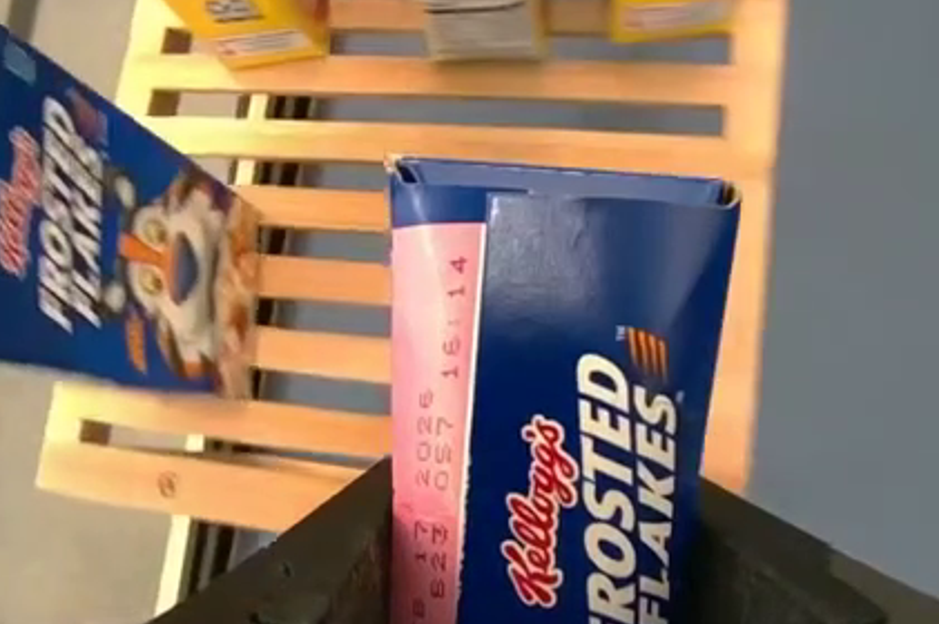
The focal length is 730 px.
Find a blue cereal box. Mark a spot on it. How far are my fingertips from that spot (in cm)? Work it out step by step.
Where the fingertips would meet: pixel (528, 487), depth: about 11.0 cm
Blue cereal box: pixel (32, 241), depth: about 16.8 cm
Ahead = object depth - fingertip depth = 16.8 - 11.0 = 5.8 cm
Right of the fingertips: about -11.1 cm
Down from the fingertips: about -4.7 cm
Straight-line distance = sqrt(ahead^2 + right^2 + down^2) = sqrt(5.8^2 + (-11.1)^2 + (-4.7)^2) = 13.4 cm
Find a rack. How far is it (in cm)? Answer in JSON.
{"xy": [219, 484], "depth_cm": 26.0}
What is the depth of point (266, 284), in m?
0.27
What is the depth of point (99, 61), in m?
1.49
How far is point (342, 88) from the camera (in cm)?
27.7
